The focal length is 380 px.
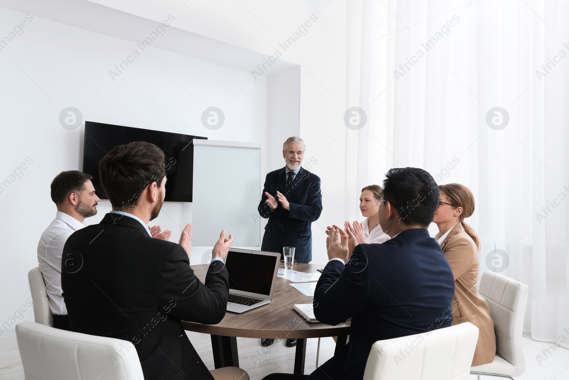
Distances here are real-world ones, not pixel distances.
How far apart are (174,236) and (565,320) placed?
412 centimetres

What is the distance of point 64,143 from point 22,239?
100 cm

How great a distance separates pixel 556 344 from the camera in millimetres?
3432

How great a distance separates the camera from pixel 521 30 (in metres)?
3.72

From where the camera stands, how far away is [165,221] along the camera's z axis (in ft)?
15.0

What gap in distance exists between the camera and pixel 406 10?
14.6 ft

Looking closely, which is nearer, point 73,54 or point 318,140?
point 73,54

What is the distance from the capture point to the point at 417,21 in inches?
173

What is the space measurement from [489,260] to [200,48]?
13.1ft

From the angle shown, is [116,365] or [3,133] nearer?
[116,365]

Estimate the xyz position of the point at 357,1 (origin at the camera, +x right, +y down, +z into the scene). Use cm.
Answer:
(100, -256, 511)

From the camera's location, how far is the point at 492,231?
3.84m

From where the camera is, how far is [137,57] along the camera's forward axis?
170 inches

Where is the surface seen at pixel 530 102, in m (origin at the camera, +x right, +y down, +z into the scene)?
(2.42, -0.86, 3.69)

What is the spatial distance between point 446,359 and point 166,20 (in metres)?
3.96

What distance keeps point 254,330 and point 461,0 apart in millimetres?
4193

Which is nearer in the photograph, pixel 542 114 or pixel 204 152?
pixel 542 114

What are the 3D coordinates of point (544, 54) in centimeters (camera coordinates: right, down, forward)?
(247, -129, 358)

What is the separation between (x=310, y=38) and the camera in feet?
17.1

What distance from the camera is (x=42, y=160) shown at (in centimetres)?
365

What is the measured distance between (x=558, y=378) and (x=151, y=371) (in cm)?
301

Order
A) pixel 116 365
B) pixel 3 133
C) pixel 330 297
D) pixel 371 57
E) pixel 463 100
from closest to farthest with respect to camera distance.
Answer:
pixel 116 365
pixel 330 297
pixel 3 133
pixel 463 100
pixel 371 57

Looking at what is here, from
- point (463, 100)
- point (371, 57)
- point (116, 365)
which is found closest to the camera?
point (116, 365)
